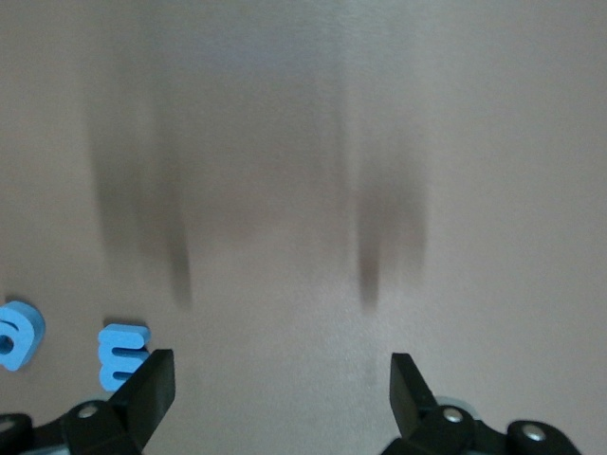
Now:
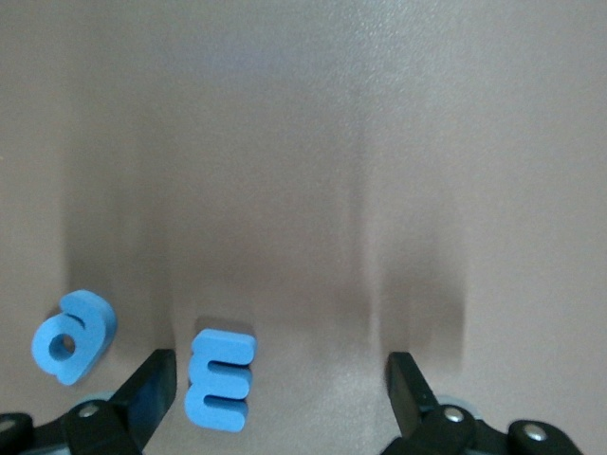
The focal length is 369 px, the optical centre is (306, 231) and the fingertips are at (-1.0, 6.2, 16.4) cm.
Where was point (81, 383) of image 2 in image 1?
[25, 368]
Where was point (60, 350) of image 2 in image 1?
[5, 346]
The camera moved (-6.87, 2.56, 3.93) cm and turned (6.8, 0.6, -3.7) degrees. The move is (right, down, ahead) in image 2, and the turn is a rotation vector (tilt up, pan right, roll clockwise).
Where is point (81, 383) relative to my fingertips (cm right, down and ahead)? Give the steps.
Same point in image 1: (25, 368)
Lens distortion: small
Without the rotation = (25, 368) rotated by (-6.8, -0.6, 3.7) degrees = (-6, 402)
Disparity in x = -6 − 81 = -87 px
Pixels from centre = -6 − 306 = -312 px
Depth = (focal length × move right − pixels from centre × move ahead) ÷ disparity = (369 × (-6.87) − (-312) × 3.93) ÷ (-87) = (-2535.03 − (-1226.16)) ÷ (-87) = -1308.87 ÷ (-87) = 15.0 cm
Right of the camera = (x − centre x) × depth ÷ focal length = (81 − 306) × 15.0 ÷ 369 = -9.1 cm
Down from the camera = (y − centre y) × depth ÷ focal length = (383 − 231) × 15.0 ÷ 369 = 6.2 cm
From the fingertips = (right, down, depth) − fingertips = (-9.1, 6.2, 15.0) − (-1.0, 6.2, 16.4) = (-8.1, 0.0, -1.4) cm
Between the fingers? no
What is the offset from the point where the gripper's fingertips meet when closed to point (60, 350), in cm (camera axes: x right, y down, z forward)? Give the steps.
Same point in image 1: (5, 346)
Lens distortion: small
Without the rotation = (5, 346) rotated by (-6.8, -0.6, 3.7) degrees = (-23, 376)
Disparity in x = -23 − 60 = -83 px
Pixels from centre = -23 − 306 = -329 px
Depth = (focal length × move right − pixels from centre × move ahead) ÷ disparity = (369 × (-6.87) − (-329) × 3.93) ÷ (-83) = (-2535.03 − (-1292.97)) ÷ (-83) = -1242.06 ÷ (-83) = 15.0 cm
Right of the camera = (x − centre x) × depth ÷ focal length = (60 − 306) × 15.0 ÷ 369 = -10.0 cm
Down from the camera = (y − centre y) × depth ÷ focal length = (350 − 231) × 15.0 ÷ 369 = 4.8 cm
From the fingertips = (right, down, depth) − fingertips = (-10.0, 4.8, 15.0) − (-1.0, 6.2, 16.4) = (-9.0, -1.4, -1.4) cm
Between the fingers? no
